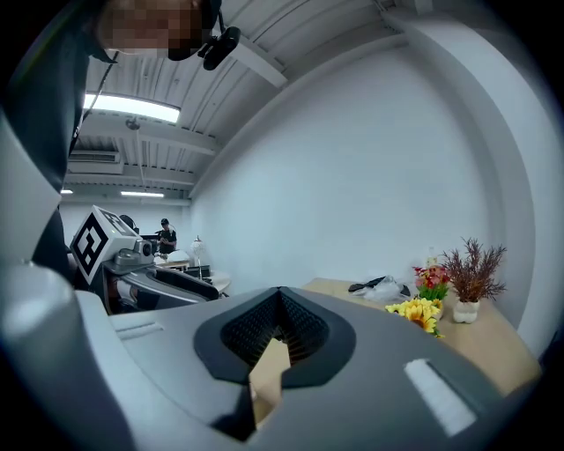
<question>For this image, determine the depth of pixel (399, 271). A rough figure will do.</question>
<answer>Seen from the camera, pixel (399, 271) lies at a depth of 61 centimeters.</answer>
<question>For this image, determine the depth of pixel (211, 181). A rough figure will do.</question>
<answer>Seen from the camera, pixel (211, 181) lies at a depth of 248 centimeters.</answer>
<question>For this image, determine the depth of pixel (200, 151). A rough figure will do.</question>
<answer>Seen from the camera, pixel (200, 151) lies at a depth of 202 centimeters.</answer>
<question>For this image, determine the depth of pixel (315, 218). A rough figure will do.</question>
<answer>Seen from the camera, pixel (315, 218) lies at a depth of 100 centimeters.</answer>
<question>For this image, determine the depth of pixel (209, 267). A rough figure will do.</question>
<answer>Seen from the camera, pixel (209, 267) lies at a depth of 126 centimeters.</answer>
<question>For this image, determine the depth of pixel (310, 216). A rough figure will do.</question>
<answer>Seen from the camera, pixel (310, 216) lies at a depth of 103 centimeters.</answer>
